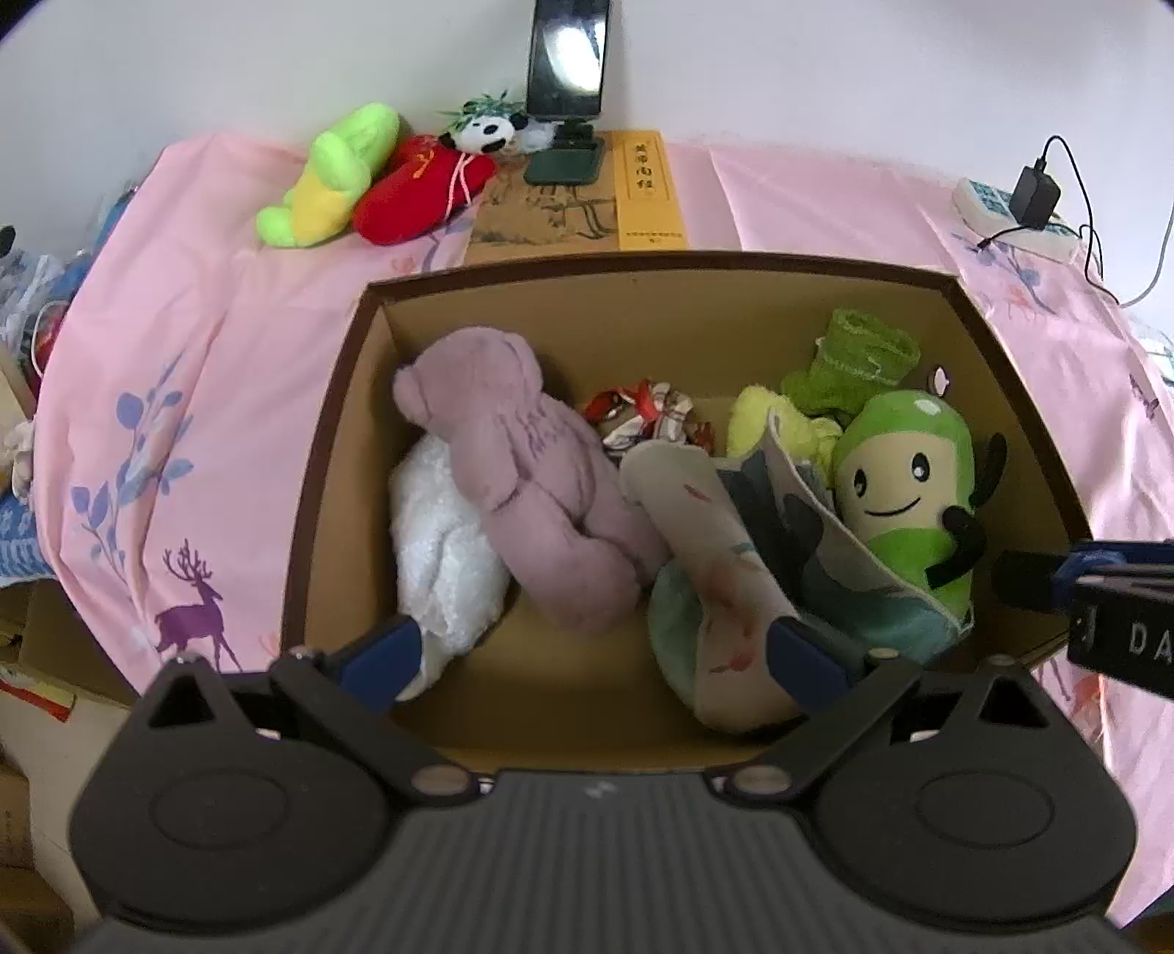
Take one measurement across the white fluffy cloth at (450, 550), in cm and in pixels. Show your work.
True span ≈ 10.2 cm
Edges: (447, 445), (454, 659)
Span in the image = √((454 - 447)² + (659 - 445)²) = 214 px
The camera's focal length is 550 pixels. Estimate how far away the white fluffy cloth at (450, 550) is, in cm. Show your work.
Distance from the camera = focal length × true span / span in the image = 550 × 10.2 / 214 = 26.2 cm
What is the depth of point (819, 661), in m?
0.108
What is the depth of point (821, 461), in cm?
27.8
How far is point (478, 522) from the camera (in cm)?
24.1
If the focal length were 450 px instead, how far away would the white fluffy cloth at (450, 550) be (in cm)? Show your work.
Distance from the camera = focal length × true span / span in the image = 450 × 10.2 / 214 = 21.4 cm
